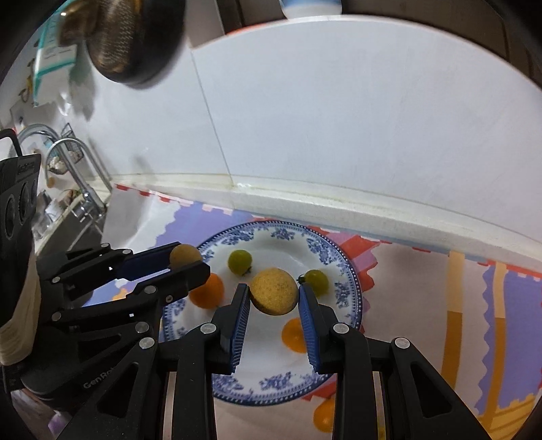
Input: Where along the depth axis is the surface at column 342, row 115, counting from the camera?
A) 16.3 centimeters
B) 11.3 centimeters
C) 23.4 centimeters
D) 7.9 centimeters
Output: A)
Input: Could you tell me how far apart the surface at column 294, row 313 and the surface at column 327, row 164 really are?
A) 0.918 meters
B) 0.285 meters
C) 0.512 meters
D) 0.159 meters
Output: D)
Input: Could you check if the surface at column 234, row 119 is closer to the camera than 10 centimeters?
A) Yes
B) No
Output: B)
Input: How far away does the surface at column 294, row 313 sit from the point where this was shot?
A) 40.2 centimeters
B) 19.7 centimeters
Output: B)
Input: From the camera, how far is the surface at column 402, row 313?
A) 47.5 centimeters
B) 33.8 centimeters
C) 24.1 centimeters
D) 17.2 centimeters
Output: D)
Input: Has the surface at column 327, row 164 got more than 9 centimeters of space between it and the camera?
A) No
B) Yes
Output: B)
